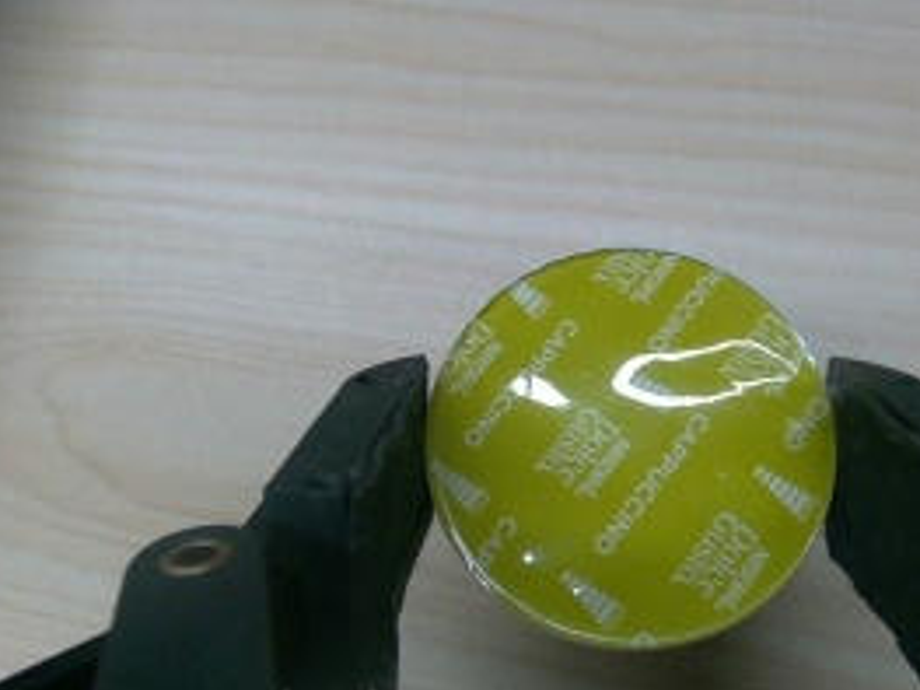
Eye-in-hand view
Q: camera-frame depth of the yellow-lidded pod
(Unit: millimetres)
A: Approximately 82 millimeters.
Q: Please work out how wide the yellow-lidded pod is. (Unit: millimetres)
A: Best guess: 46 millimeters.
